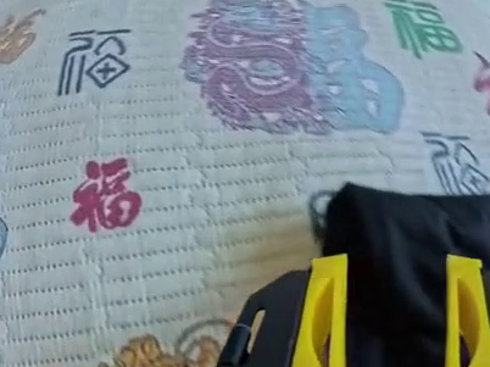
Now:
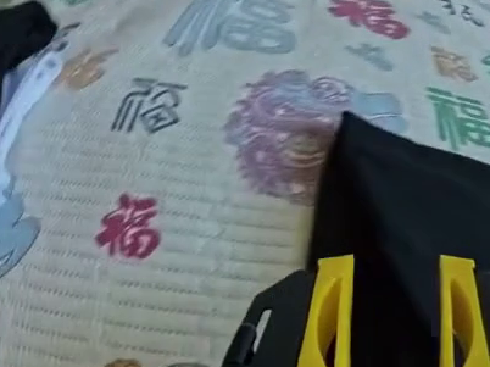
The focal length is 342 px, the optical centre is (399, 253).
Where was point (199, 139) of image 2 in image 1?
[156, 83]
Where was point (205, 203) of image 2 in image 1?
[179, 150]
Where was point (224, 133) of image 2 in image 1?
[183, 71]
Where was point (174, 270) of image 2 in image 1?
[165, 229]
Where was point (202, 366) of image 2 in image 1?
[219, 320]
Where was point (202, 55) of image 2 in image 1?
out of view
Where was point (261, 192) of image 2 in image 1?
[236, 127]
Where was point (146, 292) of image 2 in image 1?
[142, 259]
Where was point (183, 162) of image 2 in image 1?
[145, 112]
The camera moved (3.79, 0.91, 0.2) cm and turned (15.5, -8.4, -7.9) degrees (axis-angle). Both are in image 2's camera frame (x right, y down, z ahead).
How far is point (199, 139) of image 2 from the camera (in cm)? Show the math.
Same point in image 1: (156, 83)
Lens distortion: too large to triangulate
Depth ~ 27.4 cm
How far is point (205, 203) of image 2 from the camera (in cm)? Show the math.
Same point in image 1: (179, 150)
Lens distortion: too large to triangulate
Depth ~ 25.7 cm
